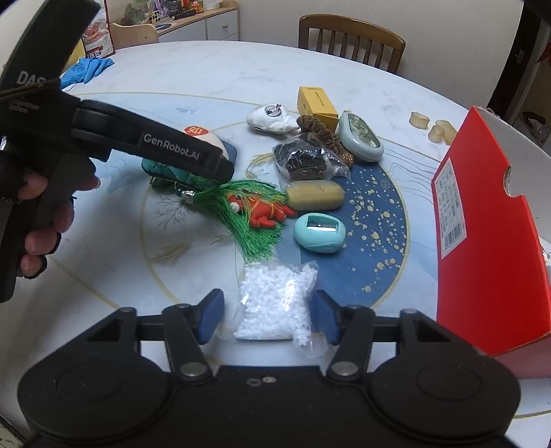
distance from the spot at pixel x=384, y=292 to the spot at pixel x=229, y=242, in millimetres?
128 mm
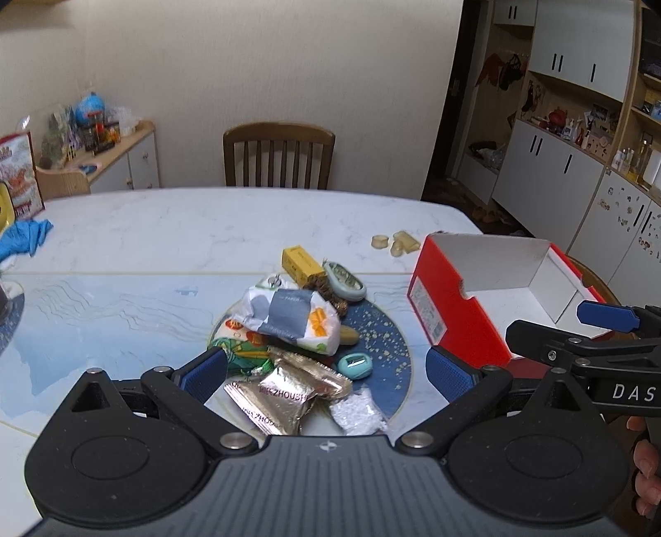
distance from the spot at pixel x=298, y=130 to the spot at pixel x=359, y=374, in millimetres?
1095 mm
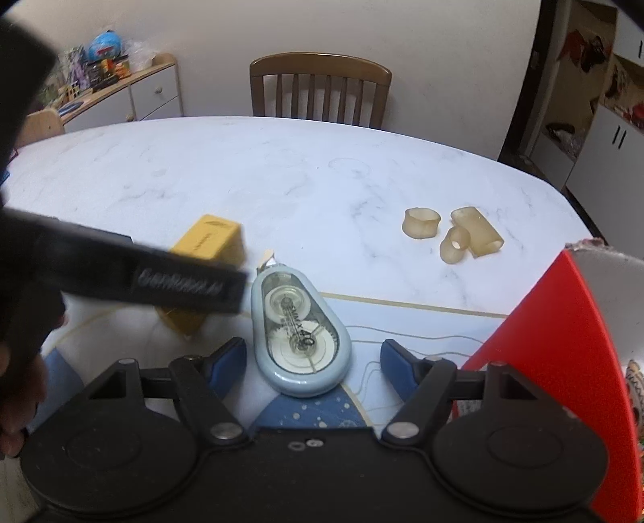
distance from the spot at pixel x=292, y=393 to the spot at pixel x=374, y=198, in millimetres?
199 mm
